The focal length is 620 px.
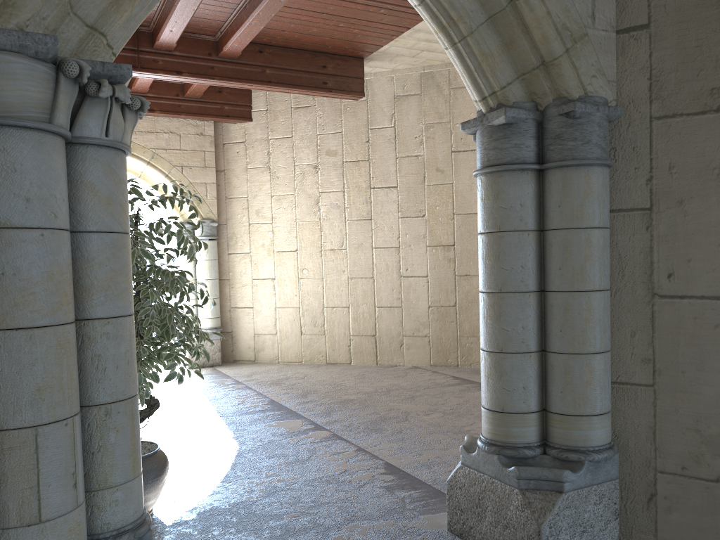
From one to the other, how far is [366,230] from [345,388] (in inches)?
81.1

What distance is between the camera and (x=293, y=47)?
20.1 ft

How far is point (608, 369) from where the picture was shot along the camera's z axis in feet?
7.71

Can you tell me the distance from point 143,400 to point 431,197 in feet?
15.5

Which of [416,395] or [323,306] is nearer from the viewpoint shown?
[416,395]

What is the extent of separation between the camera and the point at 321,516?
293cm

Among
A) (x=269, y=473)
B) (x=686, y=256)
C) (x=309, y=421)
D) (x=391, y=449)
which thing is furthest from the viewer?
(x=309, y=421)

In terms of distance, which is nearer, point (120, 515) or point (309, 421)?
point (120, 515)

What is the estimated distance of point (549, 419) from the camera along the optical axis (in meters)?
2.40

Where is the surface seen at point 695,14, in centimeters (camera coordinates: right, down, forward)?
(121, -103, 225)

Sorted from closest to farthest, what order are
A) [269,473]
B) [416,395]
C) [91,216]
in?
[91,216], [269,473], [416,395]

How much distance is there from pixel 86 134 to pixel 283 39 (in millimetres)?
4740

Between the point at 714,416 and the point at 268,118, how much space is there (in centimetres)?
625

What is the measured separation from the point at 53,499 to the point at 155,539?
4.53ft

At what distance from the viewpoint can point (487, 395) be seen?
8.07ft

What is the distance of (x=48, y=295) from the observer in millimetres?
1479

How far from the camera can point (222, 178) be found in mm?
7685

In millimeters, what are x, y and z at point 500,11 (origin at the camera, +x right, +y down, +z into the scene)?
(497, -1018, 2206)

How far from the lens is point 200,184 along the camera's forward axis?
739 centimetres

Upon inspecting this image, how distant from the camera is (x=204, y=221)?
291 inches

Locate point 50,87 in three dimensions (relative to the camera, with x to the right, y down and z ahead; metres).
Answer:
(-0.75, -0.51, 1.50)

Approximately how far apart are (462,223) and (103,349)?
5.57 m

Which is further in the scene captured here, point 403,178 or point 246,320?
point 246,320
